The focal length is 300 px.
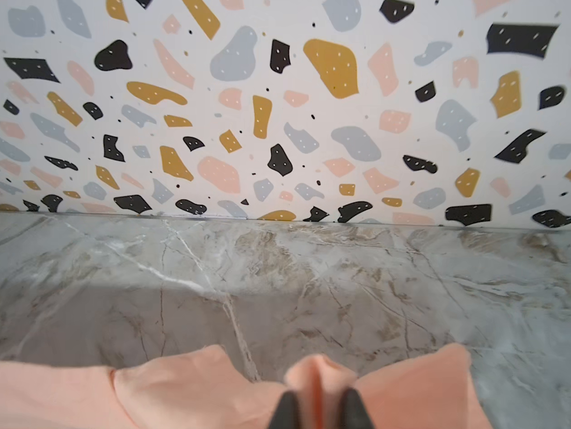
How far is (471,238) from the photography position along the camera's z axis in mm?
348

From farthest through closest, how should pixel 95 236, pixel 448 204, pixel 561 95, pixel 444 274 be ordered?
1. pixel 95 236
2. pixel 448 204
3. pixel 444 274
4. pixel 561 95

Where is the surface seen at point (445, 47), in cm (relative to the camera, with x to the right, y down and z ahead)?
(14.1, -13.7, 26.1)

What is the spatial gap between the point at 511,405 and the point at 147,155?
481mm

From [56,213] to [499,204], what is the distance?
2.178 feet

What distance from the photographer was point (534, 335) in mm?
264

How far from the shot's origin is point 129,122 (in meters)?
0.406

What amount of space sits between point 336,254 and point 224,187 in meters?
0.181

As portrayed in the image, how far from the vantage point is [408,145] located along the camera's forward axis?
1.085 ft

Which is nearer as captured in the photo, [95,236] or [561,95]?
[561,95]

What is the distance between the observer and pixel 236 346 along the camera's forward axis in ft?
1.060

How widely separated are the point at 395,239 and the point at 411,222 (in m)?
0.050

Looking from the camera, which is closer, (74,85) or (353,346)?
(353,346)

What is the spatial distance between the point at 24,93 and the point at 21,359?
0.288m

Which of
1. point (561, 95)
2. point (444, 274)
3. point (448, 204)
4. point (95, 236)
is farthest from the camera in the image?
point (95, 236)

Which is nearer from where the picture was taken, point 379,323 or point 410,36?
point 410,36

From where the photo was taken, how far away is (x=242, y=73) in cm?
32.5

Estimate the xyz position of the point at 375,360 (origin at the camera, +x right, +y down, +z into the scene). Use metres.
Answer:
(0.088, 0.133, 0.282)

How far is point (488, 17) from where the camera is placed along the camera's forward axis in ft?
0.783

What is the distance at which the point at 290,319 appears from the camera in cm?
33.0

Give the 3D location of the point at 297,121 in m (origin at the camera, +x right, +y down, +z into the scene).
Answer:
(0.015, -0.096, 0.347)

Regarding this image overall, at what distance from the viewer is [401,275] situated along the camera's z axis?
0.336 meters

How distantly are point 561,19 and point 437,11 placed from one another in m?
0.096
